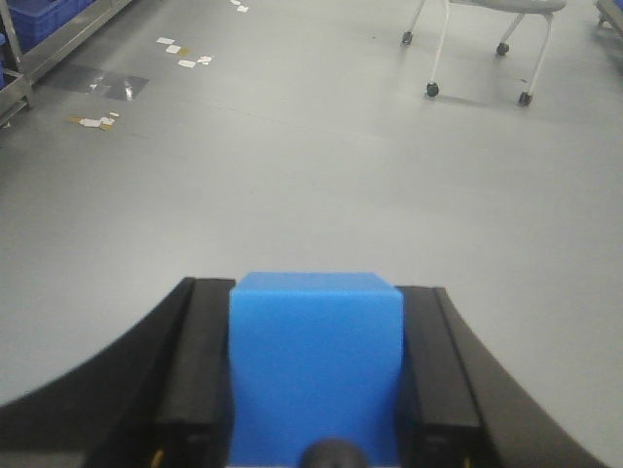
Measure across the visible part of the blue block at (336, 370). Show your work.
Actual size ≈ 3.6 cm
Opposite edges: (231, 370), (401, 370)
Size in pixels = 401 − 231 = 170 px
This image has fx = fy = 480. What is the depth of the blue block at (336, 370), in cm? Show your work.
Depth = focal length × actual size / size in pixels = 480 × 3.6 / 170 = 10.2 cm
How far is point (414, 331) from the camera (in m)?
0.10
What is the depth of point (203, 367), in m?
0.09
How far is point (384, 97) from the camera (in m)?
2.02
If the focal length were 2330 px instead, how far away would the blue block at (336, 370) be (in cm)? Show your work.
Depth = focal length × actual size / size in pixels = 2330 × 3.6 / 170 = 49.3 cm
